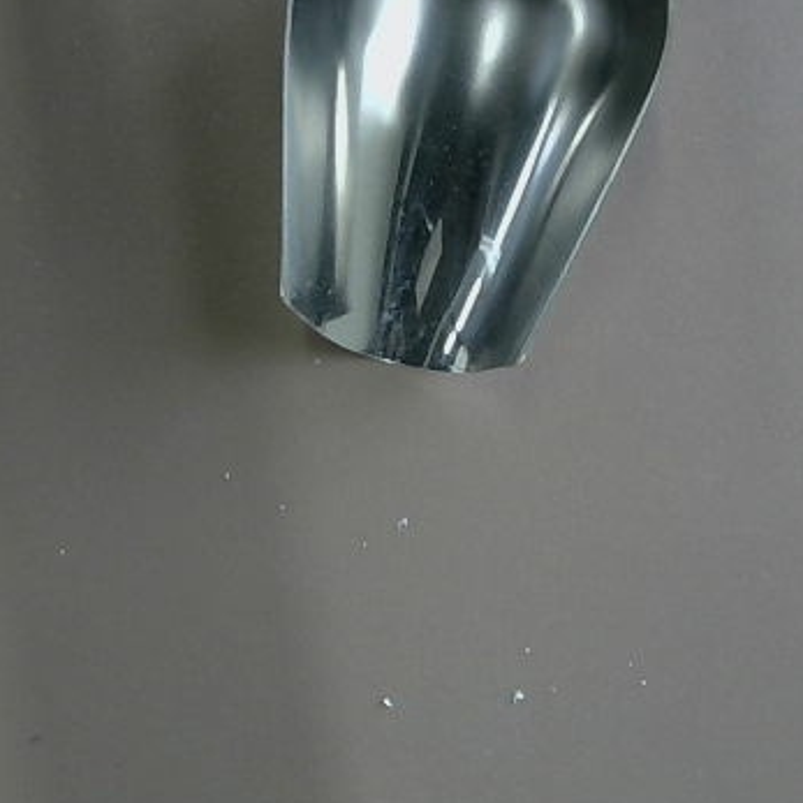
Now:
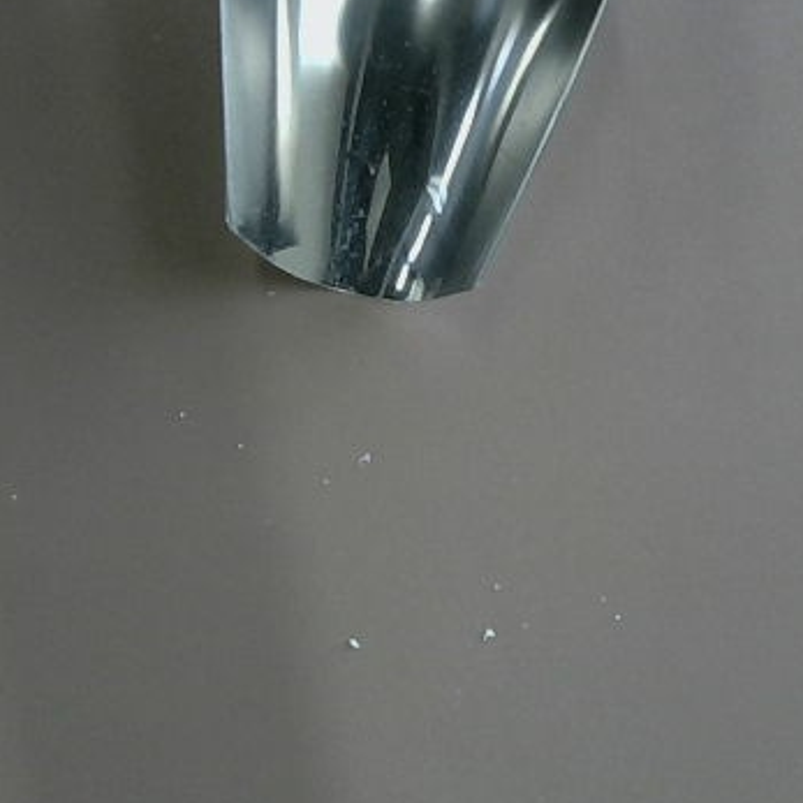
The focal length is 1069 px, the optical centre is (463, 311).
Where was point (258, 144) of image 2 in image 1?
[312, 219]
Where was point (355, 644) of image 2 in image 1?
[388, 703]
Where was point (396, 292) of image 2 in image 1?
[441, 363]
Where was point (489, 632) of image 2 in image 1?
[519, 694]
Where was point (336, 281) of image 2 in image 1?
[381, 351]
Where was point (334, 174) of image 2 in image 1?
[384, 250]
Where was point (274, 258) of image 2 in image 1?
[323, 328]
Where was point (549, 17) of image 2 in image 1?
[595, 107]
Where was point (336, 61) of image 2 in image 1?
[390, 142]
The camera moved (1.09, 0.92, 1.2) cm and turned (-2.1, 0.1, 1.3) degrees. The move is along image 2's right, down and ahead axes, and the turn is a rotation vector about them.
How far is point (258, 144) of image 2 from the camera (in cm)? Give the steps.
In image 1: (312, 219)
Lens distortion: small
Without the rotation = (312, 219) rotated by (2.1, -0.1, -1.3) degrees = (307, 183)
Disparity in x = 307 - 258 = 49 px
Pixels from centre = 307 - 463 = -156 px
Depth = (focal length * move right - pixels from centre * move ahead) / disparity = (1069 * 1.09 - (-156) * 1.2) / 49 = (1165.21 - (-187.2)) / 49 = 1352.41 / 49 = 27.6 cm
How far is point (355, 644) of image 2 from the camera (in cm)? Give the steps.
In image 1: (388, 703)
Lens distortion: small
Without the rotation = (388, 703) rotated by (2.1, -0.1, -1.3) degrees = (395, 661)
Disparity in x = 395 - 355 = 40 px
Pixels from centre = 395 - 463 = -68 px
Depth = (focal length * move right - pixels from centre * move ahead) / disparity = (1069 * 1.09 - (-68) * 1.2) / 40 = (1165.21 - (-81.6)) / 40 = 1246.81 / 40 = 31.2 cm
